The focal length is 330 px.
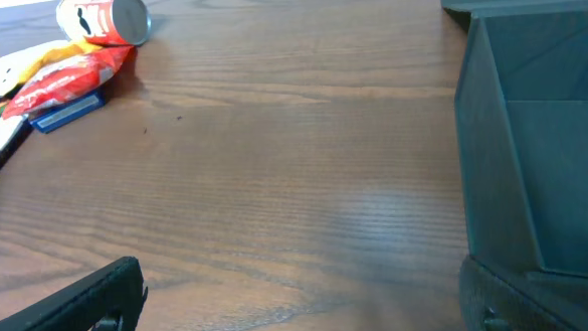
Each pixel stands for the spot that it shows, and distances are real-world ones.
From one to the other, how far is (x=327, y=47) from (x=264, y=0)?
0.174 m

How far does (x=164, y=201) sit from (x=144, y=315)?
92mm

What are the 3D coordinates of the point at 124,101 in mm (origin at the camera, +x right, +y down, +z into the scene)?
(-203, -77, 387)

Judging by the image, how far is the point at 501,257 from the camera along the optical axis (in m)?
0.161

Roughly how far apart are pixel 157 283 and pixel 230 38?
319 millimetres

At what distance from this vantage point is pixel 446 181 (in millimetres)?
238

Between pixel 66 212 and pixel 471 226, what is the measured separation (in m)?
0.332

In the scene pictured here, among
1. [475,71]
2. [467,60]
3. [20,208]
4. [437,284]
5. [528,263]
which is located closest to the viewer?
[528,263]

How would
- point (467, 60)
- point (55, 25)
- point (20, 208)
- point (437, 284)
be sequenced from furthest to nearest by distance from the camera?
1. point (55, 25)
2. point (20, 208)
3. point (467, 60)
4. point (437, 284)

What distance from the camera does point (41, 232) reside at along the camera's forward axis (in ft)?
0.939

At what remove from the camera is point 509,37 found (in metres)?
0.227

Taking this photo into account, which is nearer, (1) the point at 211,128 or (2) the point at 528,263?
(2) the point at 528,263

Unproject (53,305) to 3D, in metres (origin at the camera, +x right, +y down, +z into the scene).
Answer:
(-0.050, 0.029, 0.067)

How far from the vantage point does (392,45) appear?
35.1cm

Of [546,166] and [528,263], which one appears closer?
[528,263]

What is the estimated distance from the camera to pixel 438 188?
236 mm

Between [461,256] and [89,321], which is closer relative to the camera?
[89,321]

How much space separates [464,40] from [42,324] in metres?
0.387

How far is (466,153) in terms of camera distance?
23.8cm

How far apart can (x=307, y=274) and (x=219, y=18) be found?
40.0 centimetres

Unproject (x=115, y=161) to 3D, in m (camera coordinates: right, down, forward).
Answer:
(-0.178, -0.004, 0.324)

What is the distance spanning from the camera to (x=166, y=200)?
0.281 m

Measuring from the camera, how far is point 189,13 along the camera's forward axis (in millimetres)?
504
